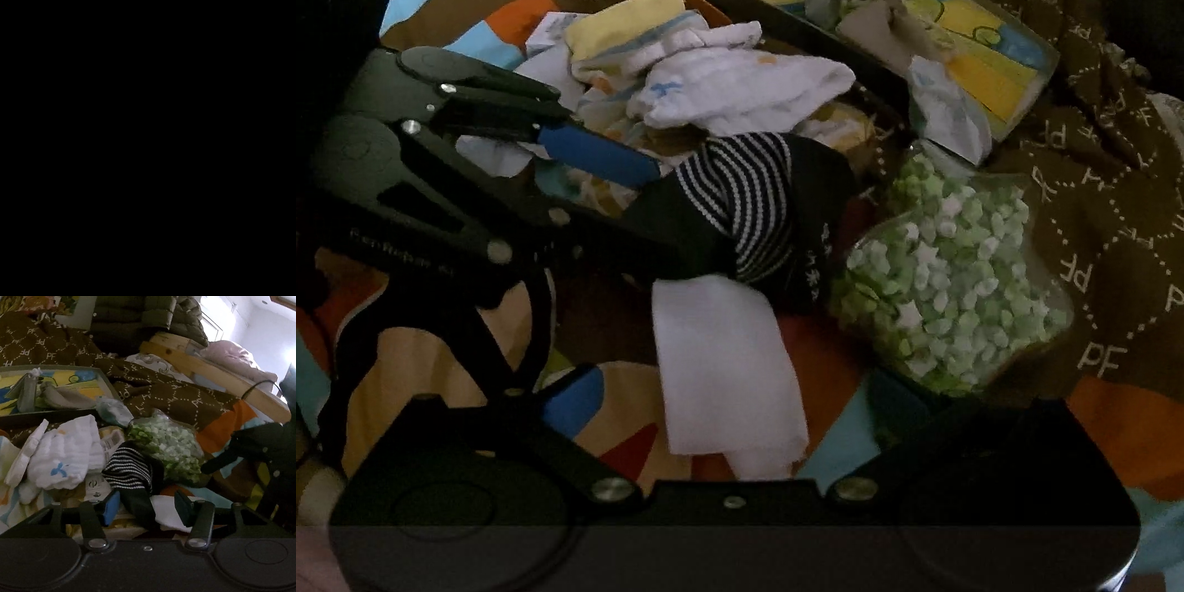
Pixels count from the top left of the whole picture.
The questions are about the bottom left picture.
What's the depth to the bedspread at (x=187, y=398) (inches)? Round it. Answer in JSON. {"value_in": 17}
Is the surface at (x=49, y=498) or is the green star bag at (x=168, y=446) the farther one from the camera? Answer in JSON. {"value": "green star bag at (x=168, y=446)"}
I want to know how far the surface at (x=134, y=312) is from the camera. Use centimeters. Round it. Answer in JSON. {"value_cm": 65}
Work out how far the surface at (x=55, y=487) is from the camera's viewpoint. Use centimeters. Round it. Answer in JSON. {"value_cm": 16}
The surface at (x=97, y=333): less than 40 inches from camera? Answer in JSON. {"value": true}
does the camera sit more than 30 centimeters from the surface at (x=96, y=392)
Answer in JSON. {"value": true}
